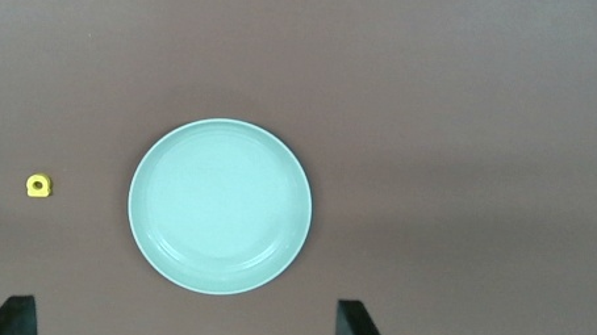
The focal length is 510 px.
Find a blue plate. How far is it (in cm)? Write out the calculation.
Pixel: (218, 202)
Endpoints: (129, 206), (310, 206)
Apparent size = 310 − 129 = 181 px
Real size ≈ 19.8 cm
Distance = focal length × real size ÷ apparent size = 510 × 19.8 ÷ 181 = 55.8 cm
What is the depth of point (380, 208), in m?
0.572
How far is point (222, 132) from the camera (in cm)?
55.4
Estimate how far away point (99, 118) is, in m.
0.564
